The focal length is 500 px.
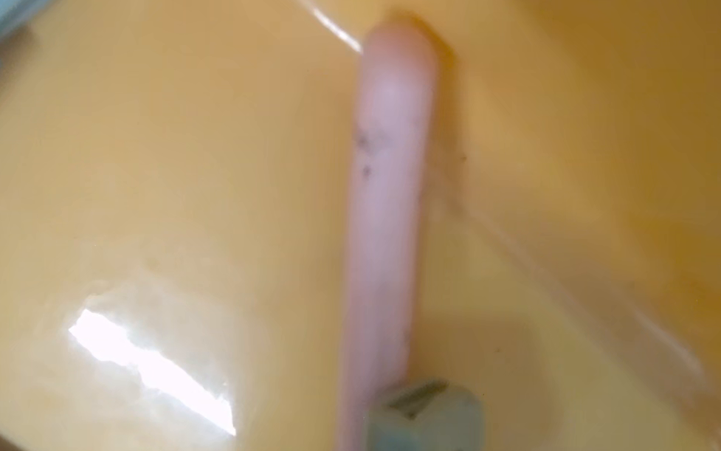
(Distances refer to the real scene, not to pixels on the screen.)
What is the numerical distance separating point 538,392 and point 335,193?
53 millimetres

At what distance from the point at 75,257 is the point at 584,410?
0.10 metres

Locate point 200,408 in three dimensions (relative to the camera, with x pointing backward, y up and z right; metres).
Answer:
(-0.092, -0.031, -0.029)

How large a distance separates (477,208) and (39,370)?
8.1 cm

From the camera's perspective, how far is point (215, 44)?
0.08m

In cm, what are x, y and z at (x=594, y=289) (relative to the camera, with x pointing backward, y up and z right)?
(-9.0, -1.1, 4.4)

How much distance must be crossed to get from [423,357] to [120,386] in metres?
0.06

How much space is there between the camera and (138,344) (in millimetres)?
89

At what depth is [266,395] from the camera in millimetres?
92

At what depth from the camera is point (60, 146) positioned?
82 mm

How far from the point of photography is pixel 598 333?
0.09 metres

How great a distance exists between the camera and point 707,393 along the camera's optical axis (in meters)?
0.09

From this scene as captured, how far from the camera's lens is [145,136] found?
0.08 metres

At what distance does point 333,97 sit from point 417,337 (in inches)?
1.66

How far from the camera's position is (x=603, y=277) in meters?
0.09

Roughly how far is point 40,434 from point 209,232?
4.8cm

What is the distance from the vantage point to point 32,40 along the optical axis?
80 millimetres

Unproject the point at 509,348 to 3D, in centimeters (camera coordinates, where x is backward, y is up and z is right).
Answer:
(-9.1, -2.2, 2.8)
